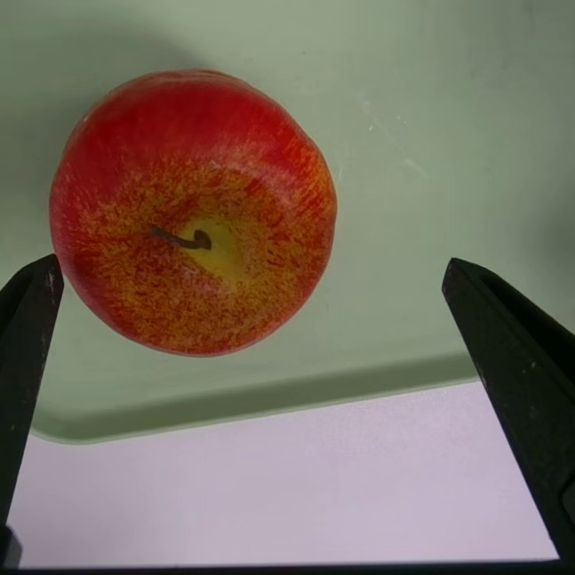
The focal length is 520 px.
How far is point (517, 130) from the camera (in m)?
0.191
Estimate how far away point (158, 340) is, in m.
0.135
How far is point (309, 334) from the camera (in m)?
0.214
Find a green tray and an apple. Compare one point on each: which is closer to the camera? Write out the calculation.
Green tray: pixel (515, 120), depth ≈ 18.9 cm
Apple: pixel (192, 200), depth ≈ 12.1 cm
Compare the depths: 12.1 < 18.9
Closer: apple
